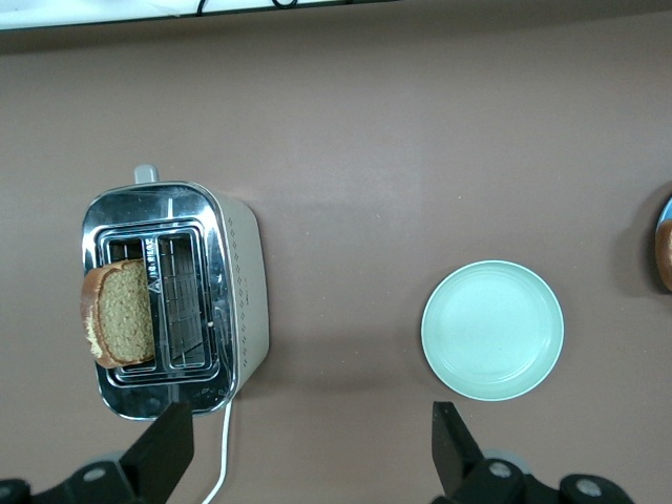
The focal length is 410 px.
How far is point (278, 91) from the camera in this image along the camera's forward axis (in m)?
0.592

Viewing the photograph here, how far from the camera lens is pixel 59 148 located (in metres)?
0.605

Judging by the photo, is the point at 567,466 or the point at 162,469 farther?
the point at 567,466

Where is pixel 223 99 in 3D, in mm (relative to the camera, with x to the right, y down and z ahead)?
(-171, -231, 595)

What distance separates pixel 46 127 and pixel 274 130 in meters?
0.345

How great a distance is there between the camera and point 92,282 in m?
0.379

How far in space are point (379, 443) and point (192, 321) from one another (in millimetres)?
333

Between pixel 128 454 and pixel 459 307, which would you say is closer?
pixel 128 454

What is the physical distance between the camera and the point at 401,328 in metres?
0.594

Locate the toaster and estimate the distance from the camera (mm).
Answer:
(236, 289), 435 mm

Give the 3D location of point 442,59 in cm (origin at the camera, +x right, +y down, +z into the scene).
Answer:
(14.9, -28.5, 58.4)

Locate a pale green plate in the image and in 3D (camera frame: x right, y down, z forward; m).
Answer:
(492, 331), at (0.221, 0.108, 0.584)

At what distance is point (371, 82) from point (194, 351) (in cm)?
43.5

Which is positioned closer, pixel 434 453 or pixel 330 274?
pixel 434 453

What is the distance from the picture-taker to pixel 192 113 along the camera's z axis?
0.597 metres

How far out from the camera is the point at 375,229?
1.943 ft

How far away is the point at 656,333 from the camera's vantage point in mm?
582

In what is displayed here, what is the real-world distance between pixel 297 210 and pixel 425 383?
0.315 metres

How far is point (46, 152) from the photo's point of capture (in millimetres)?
606
